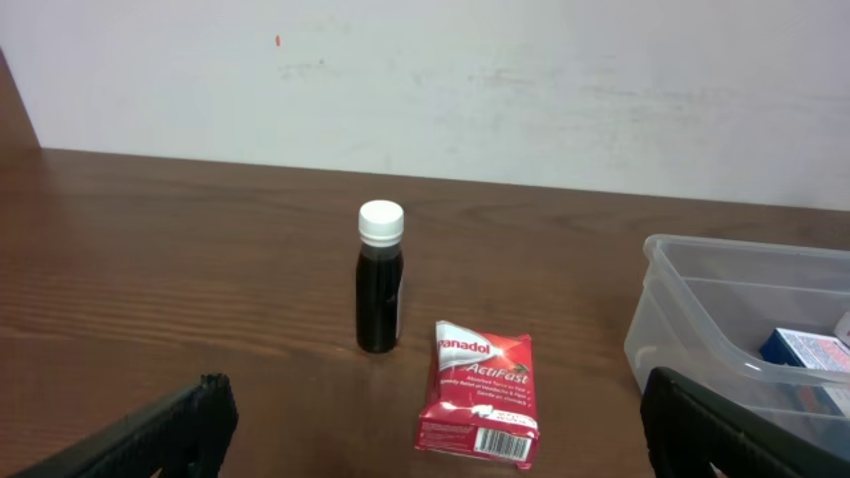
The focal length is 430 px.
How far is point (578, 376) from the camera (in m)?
0.32
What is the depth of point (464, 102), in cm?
54.5
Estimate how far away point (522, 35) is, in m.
0.50
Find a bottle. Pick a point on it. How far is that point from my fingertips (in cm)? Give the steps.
Where the fingertips would meet: pixel (424, 392), depth ≈ 9.5 cm
Bottle: pixel (381, 213), depth ≈ 28.1 cm
Ahead = object depth - fingertip depth = 28.1 - 9.5 = 18.6 cm
Right of the fingertips ≈ -2.9 cm
Down from the fingertips ≈ -5.1 cm
Total distance = √(ahead² + right² + down²) = √(18.6² + (-2.9)² + (-5.1)²) = 19.5 cm
